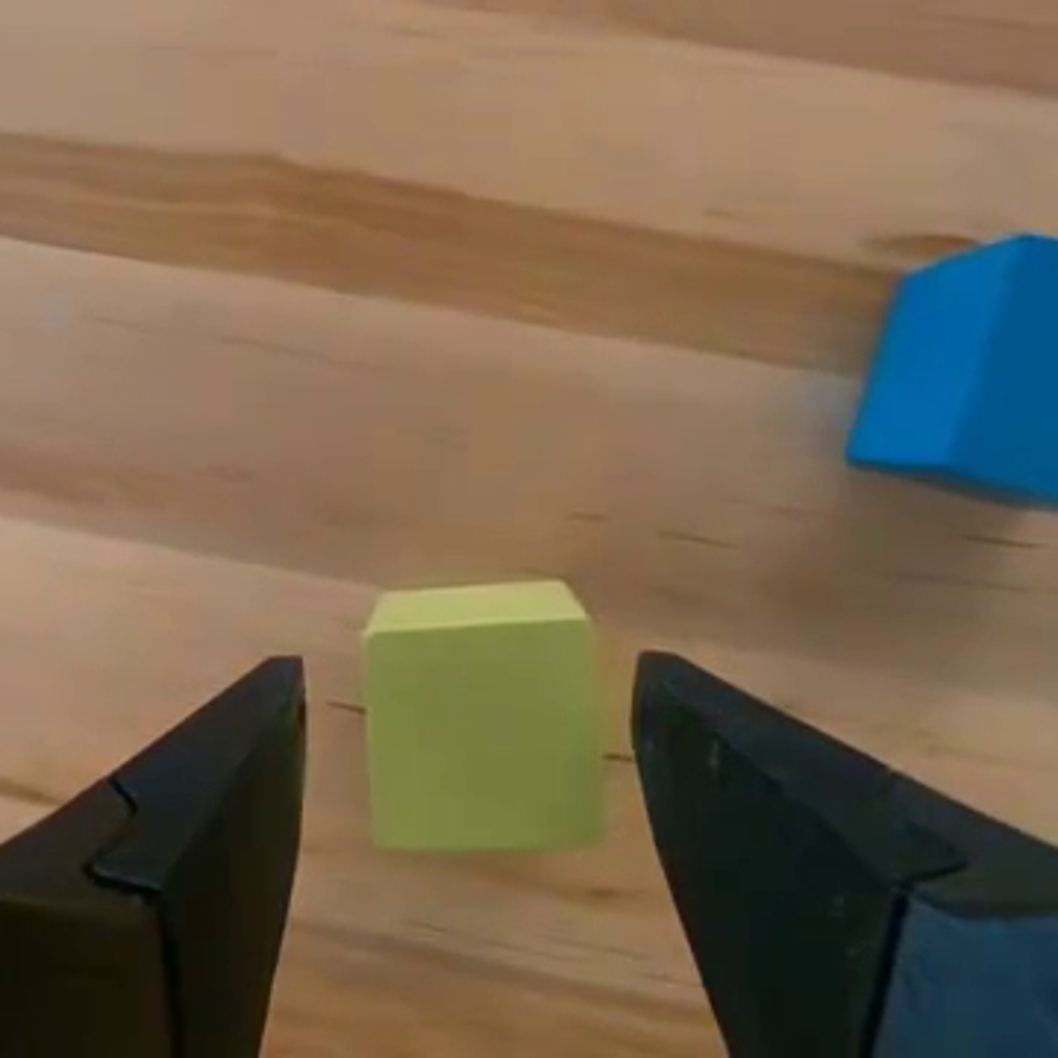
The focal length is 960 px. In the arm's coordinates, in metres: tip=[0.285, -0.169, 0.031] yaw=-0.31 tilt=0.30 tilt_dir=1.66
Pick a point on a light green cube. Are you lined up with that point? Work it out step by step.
Light green cube: pixel (480, 747)
Spot straight below the gripper: (487, 670)
Error right in the image ≈ -0.001 m
Error up in the image ≈ -0.010 m
Image right, in the arm's axes = (cos(yaw), sin(yaw)) = (cos(-0.31), sin(-0.31)) = (0.952, -0.305)
Image up, in the arm's axes = (-sin(yaw), cos(yaw)) = (0.305, 0.952)
Move = error right × image right + error up × image up = -0.001 × (0.952, -0.305) + (-0.010) × (0.305, 0.952) = (-0.004, -0.009) m
Target = tip + move = (0.285, -0.169) + (-0.004, -0.009) = (0.281, -0.178) m
Length of the move = √((-0.004)² + (-0.009)²) = 0.010 m
Lined up (within 0.02 m)? 0.010 < 0.02, so yes
